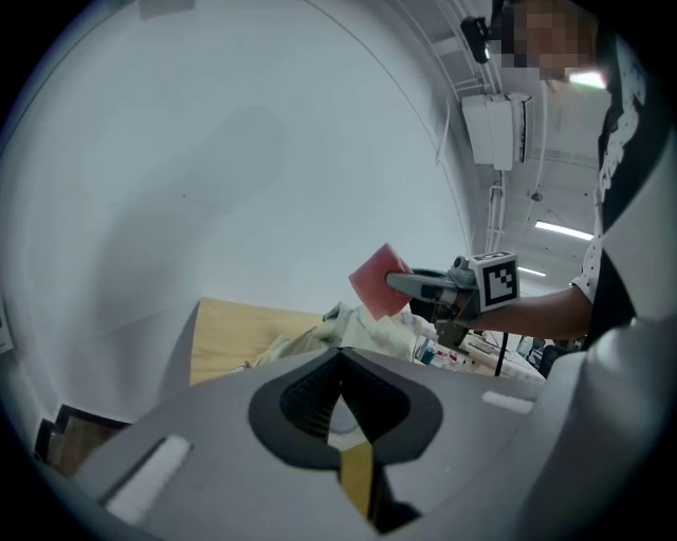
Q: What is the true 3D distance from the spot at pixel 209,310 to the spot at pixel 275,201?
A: ~35.8 cm.
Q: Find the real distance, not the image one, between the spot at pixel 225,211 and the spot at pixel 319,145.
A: ~39.1 cm.
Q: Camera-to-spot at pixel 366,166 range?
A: ~63.2 cm.
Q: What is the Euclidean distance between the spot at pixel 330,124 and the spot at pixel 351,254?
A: ~53.9 cm.
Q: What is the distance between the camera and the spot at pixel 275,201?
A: ~44.5 cm.
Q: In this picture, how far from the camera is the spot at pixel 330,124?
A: ~47.8 cm.
